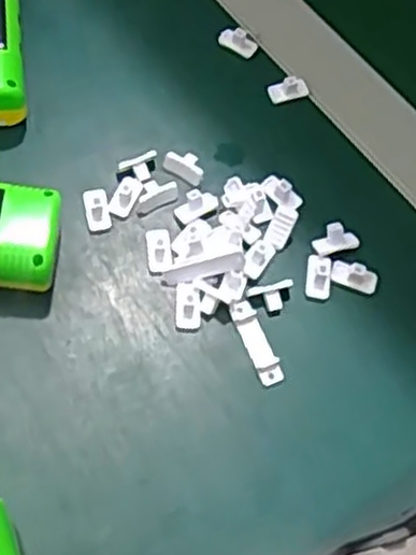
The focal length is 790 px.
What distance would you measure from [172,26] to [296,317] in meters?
0.173

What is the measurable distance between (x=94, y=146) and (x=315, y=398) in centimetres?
15.6

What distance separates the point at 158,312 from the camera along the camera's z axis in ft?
1.153

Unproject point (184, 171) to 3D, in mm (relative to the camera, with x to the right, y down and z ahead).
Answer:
(-11, -51, 373)

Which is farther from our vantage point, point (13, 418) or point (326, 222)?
point (326, 222)

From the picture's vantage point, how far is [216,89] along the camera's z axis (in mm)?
402

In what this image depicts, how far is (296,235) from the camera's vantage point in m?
0.368

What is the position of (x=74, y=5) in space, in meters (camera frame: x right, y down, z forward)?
(-0.073, -0.149, 0.415)

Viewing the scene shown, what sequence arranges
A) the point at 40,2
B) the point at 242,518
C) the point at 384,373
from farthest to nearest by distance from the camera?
the point at 40,2 → the point at 384,373 → the point at 242,518

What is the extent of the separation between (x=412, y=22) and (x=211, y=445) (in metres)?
0.571

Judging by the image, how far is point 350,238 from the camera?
0.370 metres

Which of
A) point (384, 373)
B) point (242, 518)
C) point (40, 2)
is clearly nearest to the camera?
point (242, 518)

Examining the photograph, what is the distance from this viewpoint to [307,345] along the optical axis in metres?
0.353

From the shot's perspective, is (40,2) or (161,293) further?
(40,2)

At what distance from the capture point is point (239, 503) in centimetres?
32.3

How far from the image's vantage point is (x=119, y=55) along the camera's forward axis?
40.6cm

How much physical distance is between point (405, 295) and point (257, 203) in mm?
77

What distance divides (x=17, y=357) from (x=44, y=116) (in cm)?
12.4

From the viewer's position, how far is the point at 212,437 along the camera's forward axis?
0.333 meters

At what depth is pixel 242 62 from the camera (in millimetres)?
410

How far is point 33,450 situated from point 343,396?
12.9 centimetres

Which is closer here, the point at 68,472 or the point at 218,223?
the point at 68,472

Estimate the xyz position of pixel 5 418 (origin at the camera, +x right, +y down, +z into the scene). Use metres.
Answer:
(-0.082, 0.057, 0.326)
